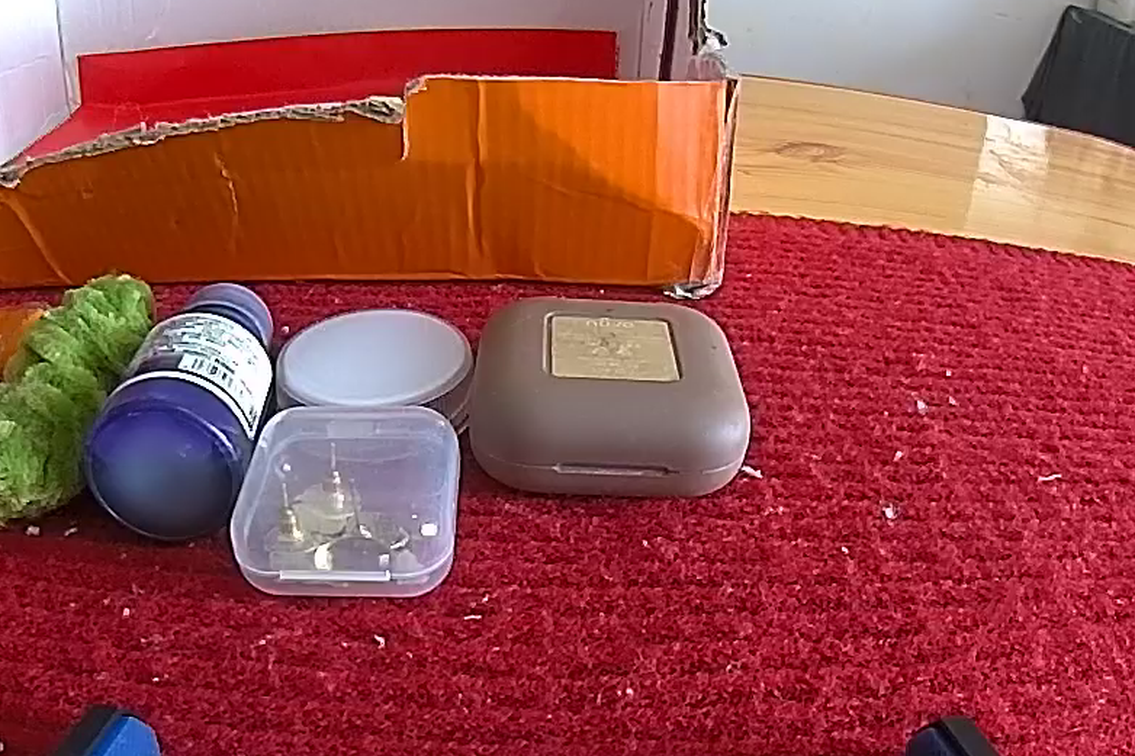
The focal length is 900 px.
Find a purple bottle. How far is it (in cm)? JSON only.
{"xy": [187, 415], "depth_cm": 13.3}
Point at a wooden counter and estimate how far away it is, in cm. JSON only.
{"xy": [1044, 154], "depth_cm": 39.8}
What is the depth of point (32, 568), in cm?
13.6
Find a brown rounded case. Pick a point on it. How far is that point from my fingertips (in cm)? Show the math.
Where the fingertips would meet: pixel (533, 717), depth ≈ 12.9 cm
Brown rounded case: pixel (608, 401), depth ≈ 14.8 cm
Ahead = object depth - fingertip depth = 14.8 - 12.9 = 1.9 cm
Right of the fingertips ≈ 1.3 cm
Down from the fingertips ≈ -4.8 cm
Distance = √(ahead² + right² + down²) = √(1.9² + 1.3² + (-4.8)²) = 5.3 cm
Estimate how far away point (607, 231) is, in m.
0.205
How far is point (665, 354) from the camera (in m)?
0.159
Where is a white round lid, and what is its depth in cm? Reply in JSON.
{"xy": [376, 364], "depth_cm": 16.7}
